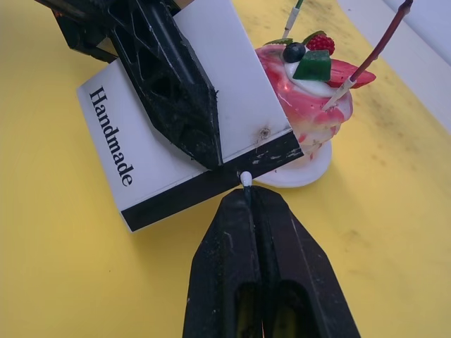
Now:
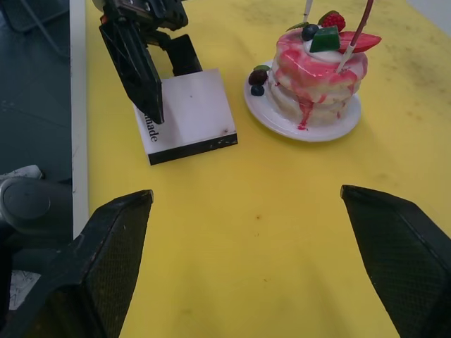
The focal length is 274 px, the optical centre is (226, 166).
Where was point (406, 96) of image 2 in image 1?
[370, 136]
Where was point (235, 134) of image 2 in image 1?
moved
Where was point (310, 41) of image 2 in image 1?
[294, 65]
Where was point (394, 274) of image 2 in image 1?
on the gripper
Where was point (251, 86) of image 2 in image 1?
hidden
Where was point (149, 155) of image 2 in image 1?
moved
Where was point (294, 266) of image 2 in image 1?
out of view
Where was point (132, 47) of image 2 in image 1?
moved
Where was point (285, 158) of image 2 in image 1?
hidden
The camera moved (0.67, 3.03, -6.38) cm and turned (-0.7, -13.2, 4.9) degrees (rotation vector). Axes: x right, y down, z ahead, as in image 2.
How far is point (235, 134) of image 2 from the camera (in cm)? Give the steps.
Same point in image 1: it moved, so can't triangulate
Depth ≈ 25.6 cm
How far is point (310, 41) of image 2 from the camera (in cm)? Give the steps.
Same point in image 1: (294, 65)
Lens distortion: small
With the camera's turn undone = (294, 65) rotated by (0.7, 13.2, -4.9) degrees = (357, 43)
Parallax in x = 357 − 310 = 47 px
Pixels from centre = 357 − 226 = 131 px
Depth = (focal length × move right − pixels from centre × move ahead) ÷ parallax = (274 × 0.67 − 131 × (-6.38)) ÷ 47 = (183.58 − (-835.78)) ÷ 47 = 1019.36 ÷ 47 = 21.7 cm
